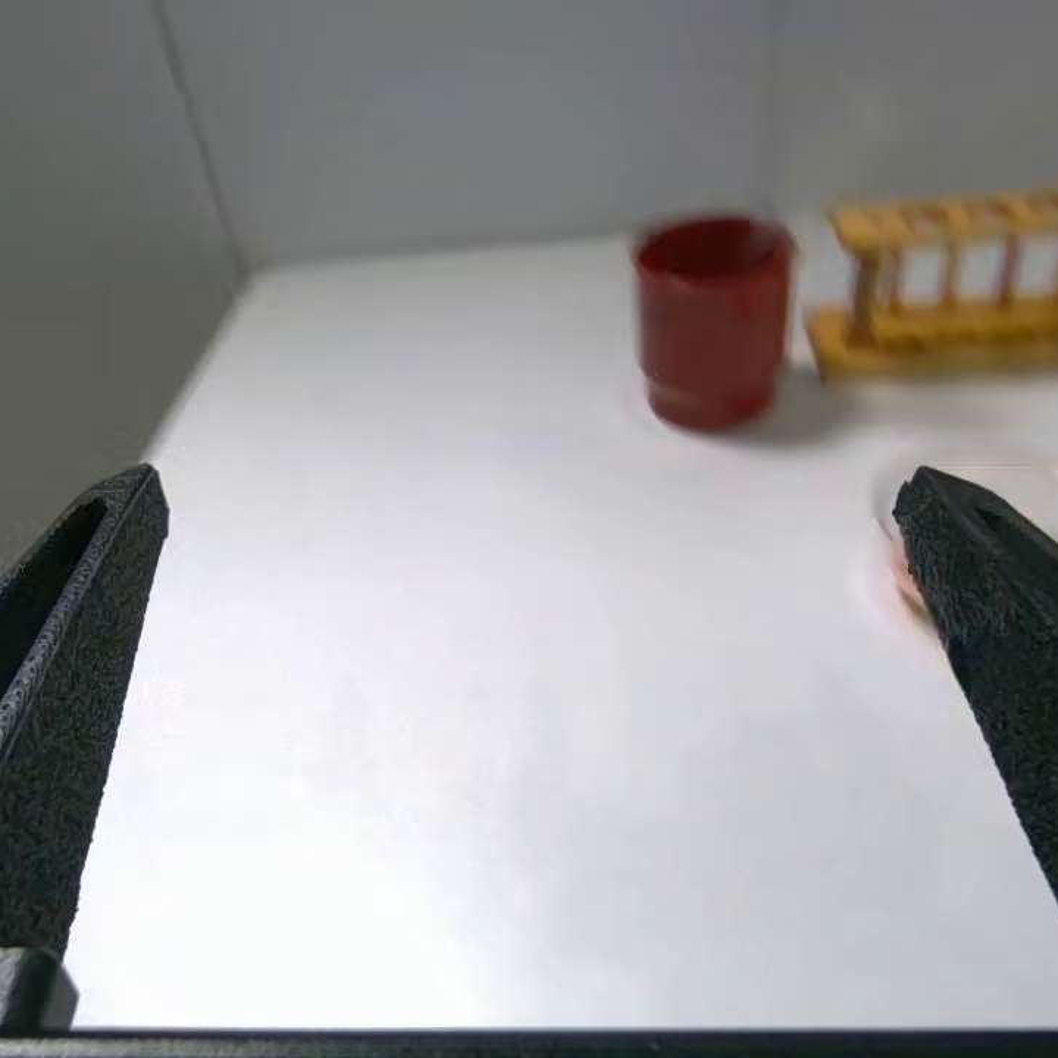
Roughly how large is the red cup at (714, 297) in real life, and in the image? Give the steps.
Actual size ≈ 11.4 cm
Edges: (714, 218), (714, 429)
Apparent size = 429 − 218 = 211 px
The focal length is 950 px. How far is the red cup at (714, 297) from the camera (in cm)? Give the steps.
Distance from the camera = focal length × actual size / apparent size = 950 × 11.4 / 211 = 51.3 cm
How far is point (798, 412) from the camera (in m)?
0.495
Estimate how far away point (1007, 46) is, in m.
0.588
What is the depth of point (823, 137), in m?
0.641
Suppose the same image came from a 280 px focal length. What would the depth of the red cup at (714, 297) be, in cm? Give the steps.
Distance from the camera = focal length × actual size / apparent size = 280 × 11.4 / 211 = 15.1 cm
